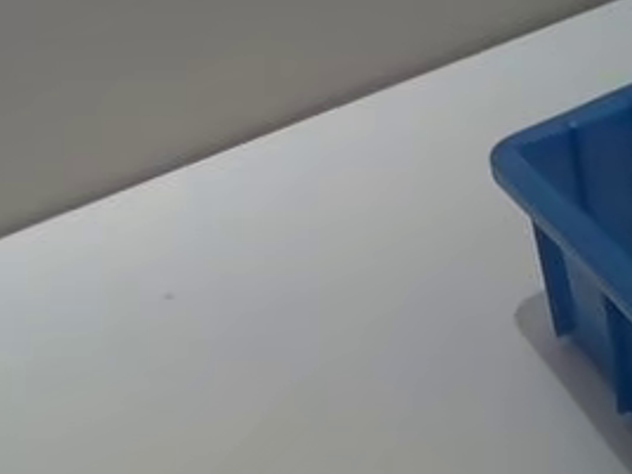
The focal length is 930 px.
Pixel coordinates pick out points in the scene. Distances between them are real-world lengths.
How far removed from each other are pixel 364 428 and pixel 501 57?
0.294 m

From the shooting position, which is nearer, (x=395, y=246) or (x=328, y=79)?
(x=395, y=246)

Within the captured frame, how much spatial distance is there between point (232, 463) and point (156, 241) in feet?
0.587

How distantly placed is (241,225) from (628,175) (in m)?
0.211

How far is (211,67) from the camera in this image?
0.542 m

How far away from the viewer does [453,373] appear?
32.9 cm

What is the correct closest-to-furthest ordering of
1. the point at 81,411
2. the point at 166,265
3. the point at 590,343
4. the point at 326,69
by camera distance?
the point at 590,343 → the point at 81,411 → the point at 166,265 → the point at 326,69

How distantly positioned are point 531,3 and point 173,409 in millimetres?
351

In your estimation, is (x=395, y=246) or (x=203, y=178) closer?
(x=395, y=246)

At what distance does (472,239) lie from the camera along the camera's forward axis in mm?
397

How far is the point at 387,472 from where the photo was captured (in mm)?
298

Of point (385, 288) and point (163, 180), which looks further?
point (163, 180)

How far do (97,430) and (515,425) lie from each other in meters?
0.163

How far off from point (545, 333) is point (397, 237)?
10.3cm

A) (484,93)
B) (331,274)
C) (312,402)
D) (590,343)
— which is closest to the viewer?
(590,343)

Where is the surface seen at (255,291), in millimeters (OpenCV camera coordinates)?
(-26, 24, 413)

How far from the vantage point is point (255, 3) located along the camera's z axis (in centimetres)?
53.3

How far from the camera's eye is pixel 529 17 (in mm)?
575

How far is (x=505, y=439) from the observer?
0.296 m

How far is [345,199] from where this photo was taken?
18.01 inches

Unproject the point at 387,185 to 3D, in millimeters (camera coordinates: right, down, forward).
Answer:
(35, -25, 458)

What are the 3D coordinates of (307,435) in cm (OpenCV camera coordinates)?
(-0.3, 7.0, 32.4)

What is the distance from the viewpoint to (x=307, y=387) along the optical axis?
0.347 metres
